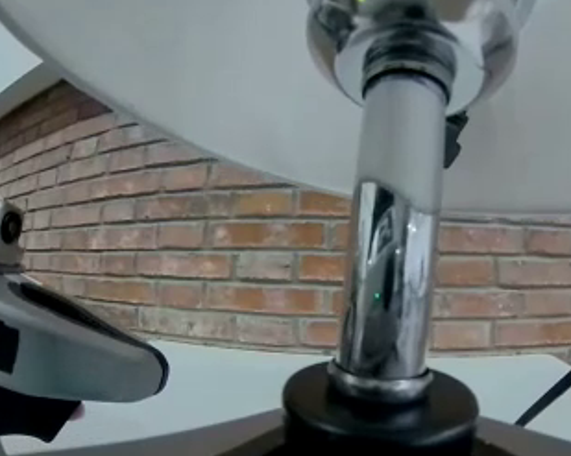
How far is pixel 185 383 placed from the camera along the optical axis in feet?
1.272

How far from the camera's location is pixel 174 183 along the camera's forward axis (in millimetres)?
611

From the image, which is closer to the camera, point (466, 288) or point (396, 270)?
point (396, 270)

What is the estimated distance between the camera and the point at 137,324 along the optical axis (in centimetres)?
60.8

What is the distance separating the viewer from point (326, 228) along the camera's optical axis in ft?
1.622

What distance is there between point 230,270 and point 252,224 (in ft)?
0.318

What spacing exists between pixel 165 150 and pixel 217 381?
48.6cm

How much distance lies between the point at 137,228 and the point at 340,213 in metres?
0.449

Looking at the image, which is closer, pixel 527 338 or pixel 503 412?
pixel 503 412

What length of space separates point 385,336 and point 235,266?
503 mm

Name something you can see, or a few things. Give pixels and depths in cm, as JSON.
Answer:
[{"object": "chrome stem", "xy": [390, 266], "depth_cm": 5.8}]

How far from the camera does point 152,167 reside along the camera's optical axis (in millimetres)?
638

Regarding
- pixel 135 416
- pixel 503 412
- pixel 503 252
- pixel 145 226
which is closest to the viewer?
pixel 503 412

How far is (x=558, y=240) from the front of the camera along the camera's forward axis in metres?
0.349

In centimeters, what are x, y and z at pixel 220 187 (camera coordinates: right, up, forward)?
(-12.7, 8.0, 57.2)

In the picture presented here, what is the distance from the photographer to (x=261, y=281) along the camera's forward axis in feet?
1.715

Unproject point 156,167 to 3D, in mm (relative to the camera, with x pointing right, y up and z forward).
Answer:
(-288, 136, 634)

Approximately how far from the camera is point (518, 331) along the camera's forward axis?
35.5cm
